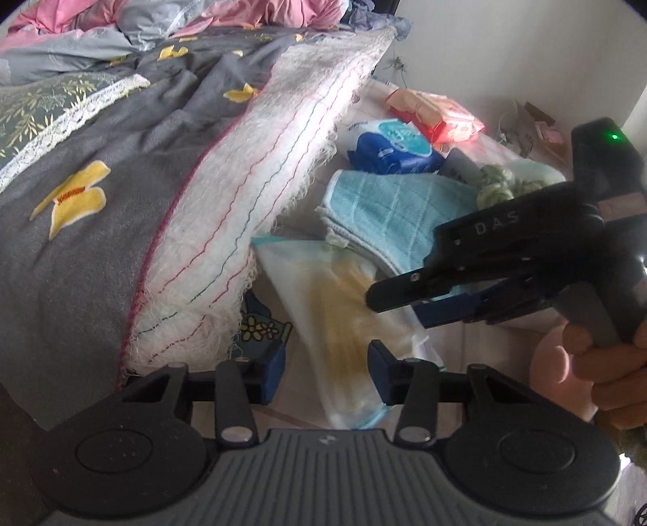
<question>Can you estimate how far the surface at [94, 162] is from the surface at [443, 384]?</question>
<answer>~24.9 centimetres</answer>
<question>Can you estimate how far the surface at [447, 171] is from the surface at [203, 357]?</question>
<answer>~33.7 centimetres</answer>
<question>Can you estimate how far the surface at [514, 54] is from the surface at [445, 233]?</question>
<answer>~212.0 centimetres</answer>
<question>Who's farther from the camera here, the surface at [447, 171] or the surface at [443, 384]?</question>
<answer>the surface at [447, 171]</answer>
